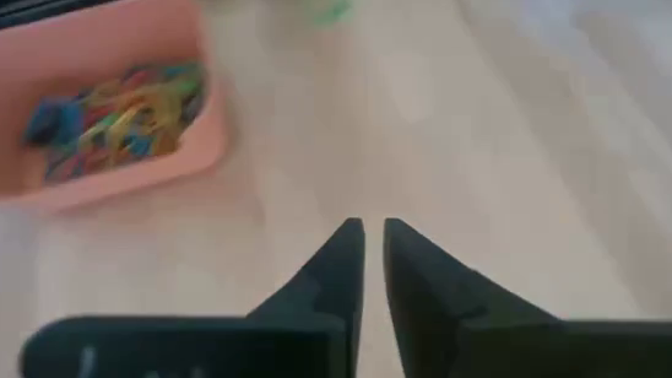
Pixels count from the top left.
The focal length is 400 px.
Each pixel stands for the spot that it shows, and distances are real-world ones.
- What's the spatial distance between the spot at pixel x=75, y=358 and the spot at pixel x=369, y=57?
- roughly 374 mm
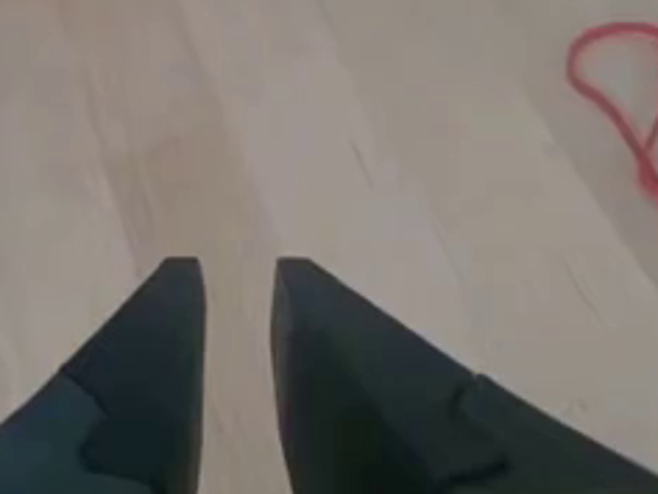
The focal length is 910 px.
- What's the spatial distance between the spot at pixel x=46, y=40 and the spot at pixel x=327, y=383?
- roughly 303 mm
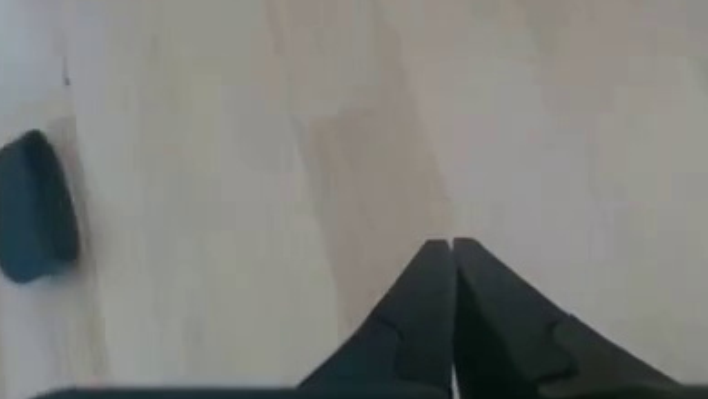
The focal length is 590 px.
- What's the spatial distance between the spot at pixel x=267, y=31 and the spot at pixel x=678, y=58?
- roughly 153 mm
